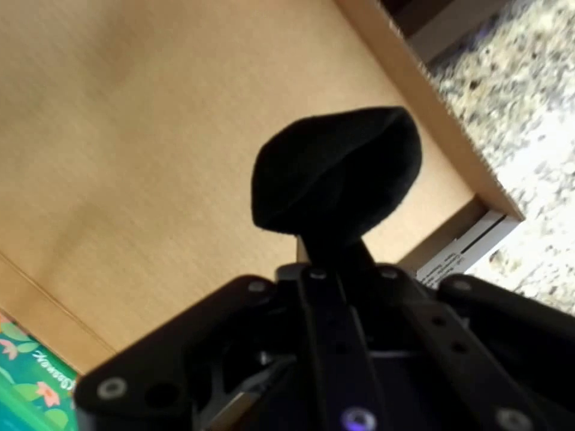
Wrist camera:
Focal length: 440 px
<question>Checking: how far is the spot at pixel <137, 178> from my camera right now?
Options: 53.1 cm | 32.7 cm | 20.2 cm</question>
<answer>32.7 cm</answer>
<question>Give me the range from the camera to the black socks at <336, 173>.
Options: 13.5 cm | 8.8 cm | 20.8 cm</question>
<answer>13.5 cm</answer>
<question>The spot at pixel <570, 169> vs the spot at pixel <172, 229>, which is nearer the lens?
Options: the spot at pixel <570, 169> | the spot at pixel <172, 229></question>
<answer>the spot at pixel <172, 229></answer>
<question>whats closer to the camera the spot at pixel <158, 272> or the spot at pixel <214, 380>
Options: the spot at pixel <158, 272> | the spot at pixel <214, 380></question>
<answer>the spot at pixel <214, 380></answer>
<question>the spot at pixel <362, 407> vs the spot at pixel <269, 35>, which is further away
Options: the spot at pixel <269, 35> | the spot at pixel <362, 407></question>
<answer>the spot at pixel <269, 35></answer>
